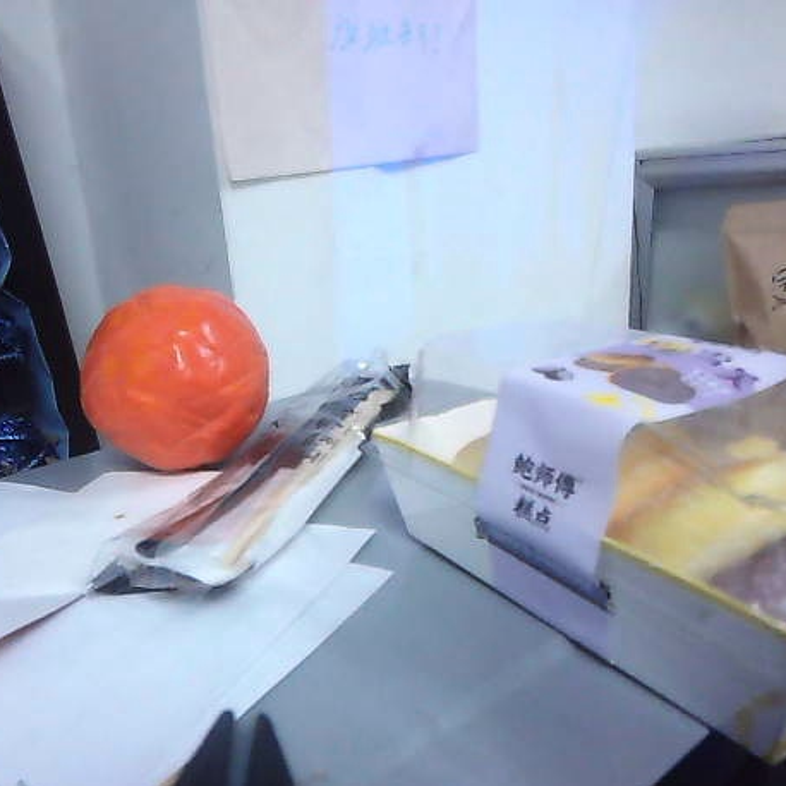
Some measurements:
> Compared with the jaws, is the orange ball @ 179,376 on the left or the right?
left
> If the hand keeps moving straight where it points, how far until the fingertips are level with the orange ball @ 179,376? No need to be exact.
about 20 cm
> How far in the gripper's pointing direction does the snack wrapper @ 256,488 lie beyond the fingertips? No need to be exact.
about 17 cm
